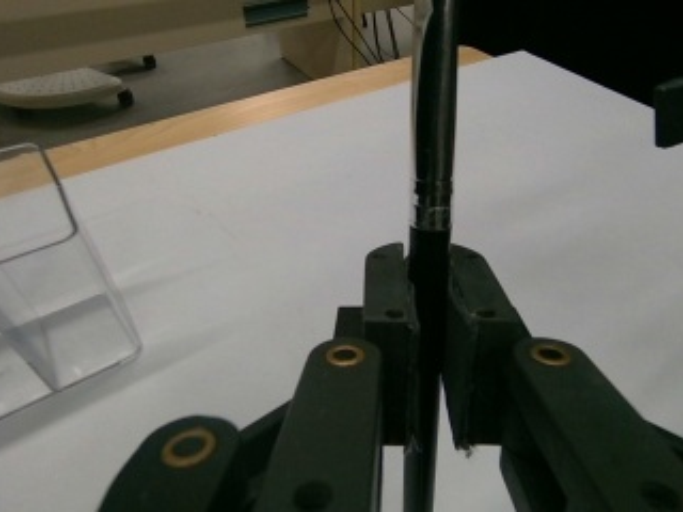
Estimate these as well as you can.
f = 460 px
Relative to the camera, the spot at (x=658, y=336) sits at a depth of 0.25m.
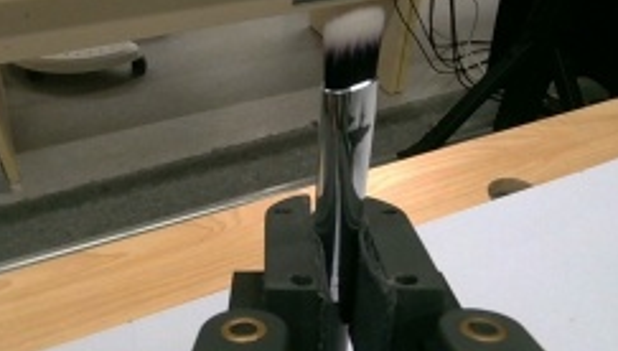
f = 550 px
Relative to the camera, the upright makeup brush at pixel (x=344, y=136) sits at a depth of 0.09m.
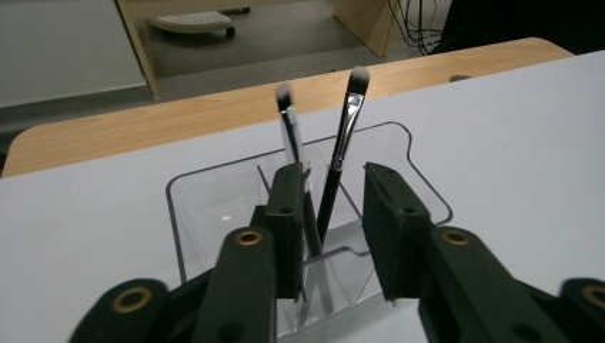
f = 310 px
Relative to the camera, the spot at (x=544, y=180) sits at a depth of 0.29m.
